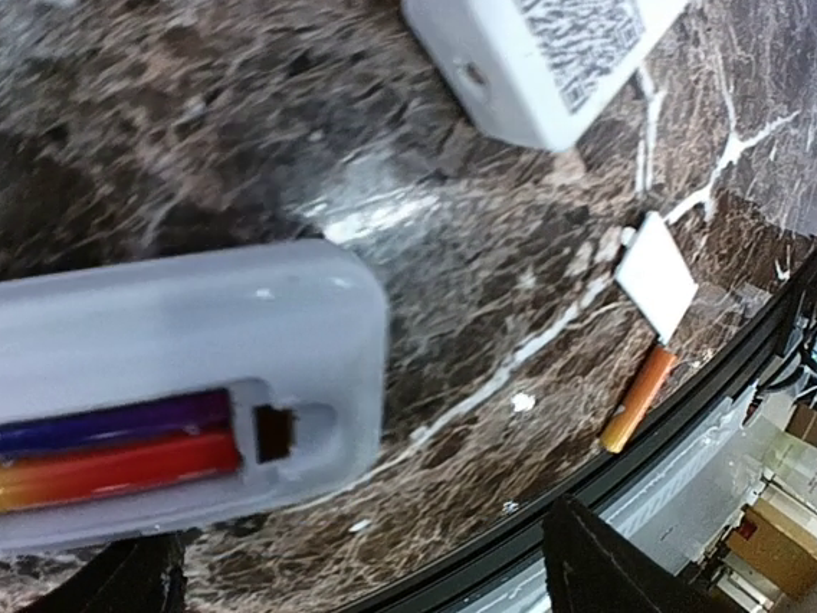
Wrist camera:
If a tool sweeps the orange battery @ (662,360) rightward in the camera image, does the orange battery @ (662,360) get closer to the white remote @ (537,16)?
no
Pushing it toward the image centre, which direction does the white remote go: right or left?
left
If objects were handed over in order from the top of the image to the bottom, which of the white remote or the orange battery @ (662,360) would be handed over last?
the orange battery
